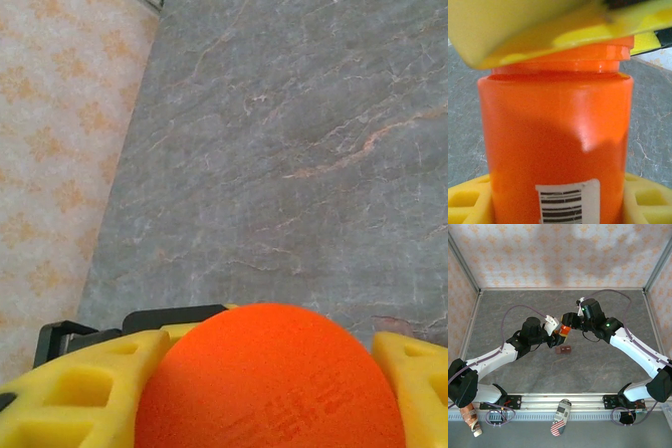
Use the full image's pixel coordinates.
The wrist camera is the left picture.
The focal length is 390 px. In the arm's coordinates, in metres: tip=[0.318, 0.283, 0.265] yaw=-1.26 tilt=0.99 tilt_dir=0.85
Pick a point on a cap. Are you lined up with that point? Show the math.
Cap: at (266, 399)
Where the gripper would land if lowered vertically: (275, 351)
Offset right in the image: about 0.012 m, ignoring height (the point only appears left of the landing spot because of the viewpoint)
Offset up in the image: about -0.008 m
Image right, in the arm's axes = (cos(yaw), sin(yaw)) = (cos(-1.26), sin(-1.26)) = (0.306, -0.952)
Image up, in the arm's axes = (-sin(yaw), cos(yaw)) = (0.952, 0.306)
Move = offset right * image right + offset up * image up = 0.012 * (0.306, -0.952) + (-0.008) * (0.952, 0.306) = (-0.004, -0.014) m
Target = tip + move = (0.318, 0.283) + (-0.004, -0.014) = (0.314, 0.269) m
Distance to move = sqrt((-0.004)^2 + (-0.014)^2) = 0.015 m
Lined up (within 0.02 m)? 0.015 < 0.02, so yes
